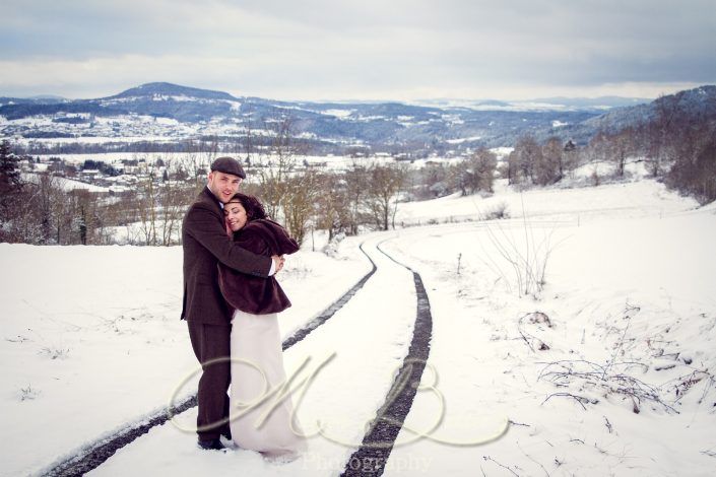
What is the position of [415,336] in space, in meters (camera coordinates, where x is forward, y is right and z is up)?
(7.32, 1.06, -1.79)

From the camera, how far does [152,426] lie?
4027 millimetres

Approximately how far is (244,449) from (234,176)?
2.44 meters

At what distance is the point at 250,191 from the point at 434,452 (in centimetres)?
2508

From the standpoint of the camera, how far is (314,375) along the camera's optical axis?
5.41 m

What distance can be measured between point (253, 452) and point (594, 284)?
8.87 m

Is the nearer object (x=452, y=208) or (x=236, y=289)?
(x=236, y=289)

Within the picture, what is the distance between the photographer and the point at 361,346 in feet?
21.8

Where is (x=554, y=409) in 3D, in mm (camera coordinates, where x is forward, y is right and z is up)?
(4418, 2166, -1891)

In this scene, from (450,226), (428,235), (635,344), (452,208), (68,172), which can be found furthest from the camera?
(452,208)

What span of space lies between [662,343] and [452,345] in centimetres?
301

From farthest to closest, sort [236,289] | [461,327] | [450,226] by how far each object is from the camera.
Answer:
[450,226] → [461,327] → [236,289]

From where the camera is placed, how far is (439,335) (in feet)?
24.1

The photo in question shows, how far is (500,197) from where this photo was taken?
7631 cm

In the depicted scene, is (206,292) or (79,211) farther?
(79,211)

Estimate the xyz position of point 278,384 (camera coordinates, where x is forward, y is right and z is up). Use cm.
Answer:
(359, -71, -131)

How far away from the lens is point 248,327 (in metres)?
3.47

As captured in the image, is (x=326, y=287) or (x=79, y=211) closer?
(x=326, y=287)

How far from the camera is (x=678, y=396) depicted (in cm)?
455

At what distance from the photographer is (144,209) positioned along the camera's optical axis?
121ft

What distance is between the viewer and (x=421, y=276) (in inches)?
581

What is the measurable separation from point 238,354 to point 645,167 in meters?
95.4

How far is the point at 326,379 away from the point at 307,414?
1.00 meters
